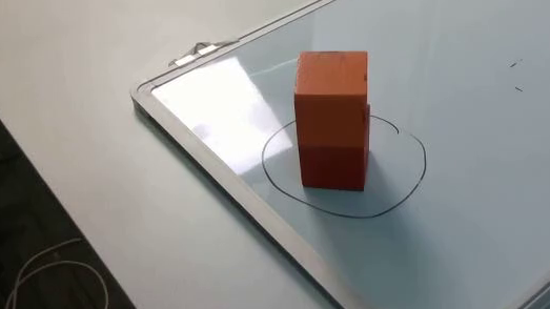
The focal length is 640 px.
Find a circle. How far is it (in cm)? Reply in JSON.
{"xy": [415, 165], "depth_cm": 52.4}
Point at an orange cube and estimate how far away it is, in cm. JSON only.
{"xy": [331, 101], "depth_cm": 43.5}
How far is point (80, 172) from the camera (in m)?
0.541
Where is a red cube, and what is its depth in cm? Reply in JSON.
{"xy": [331, 165], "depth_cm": 48.7}
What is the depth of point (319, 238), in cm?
47.9
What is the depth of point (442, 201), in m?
0.498
